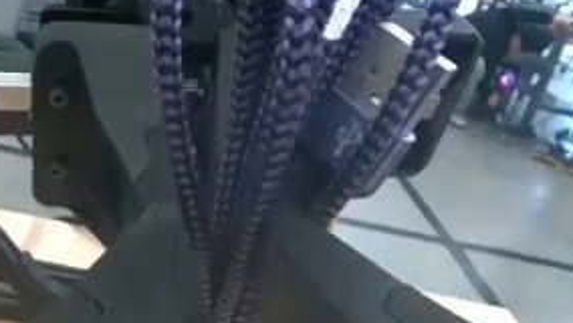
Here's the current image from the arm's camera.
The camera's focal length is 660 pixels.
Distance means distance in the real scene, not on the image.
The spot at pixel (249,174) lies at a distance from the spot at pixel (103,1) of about 10 centimeters.
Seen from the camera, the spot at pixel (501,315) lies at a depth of 84 centimeters.
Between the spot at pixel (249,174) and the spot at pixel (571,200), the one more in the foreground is the spot at pixel (249,174).
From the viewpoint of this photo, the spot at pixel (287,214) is 10 centimeters away.
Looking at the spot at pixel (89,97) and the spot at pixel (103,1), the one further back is the spot at pixel (103,1).
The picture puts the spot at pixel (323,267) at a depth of 8 centimeters.
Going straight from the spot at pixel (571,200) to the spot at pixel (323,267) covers 447 centimeters.
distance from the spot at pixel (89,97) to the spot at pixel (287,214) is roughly 7 centimeters
